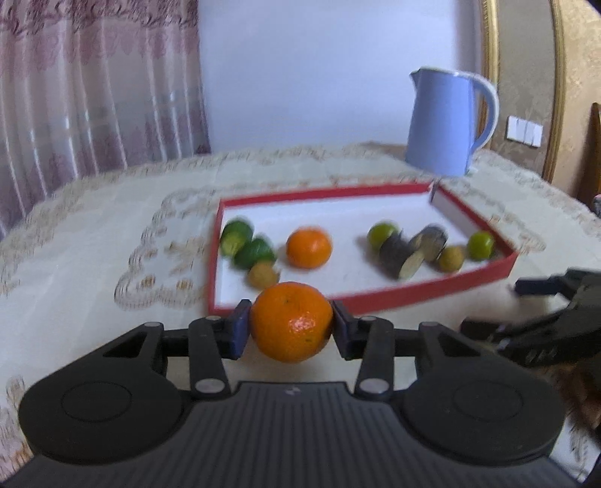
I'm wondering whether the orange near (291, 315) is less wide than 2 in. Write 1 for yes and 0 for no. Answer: 1
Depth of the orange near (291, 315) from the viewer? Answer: roughly 12.2 cm
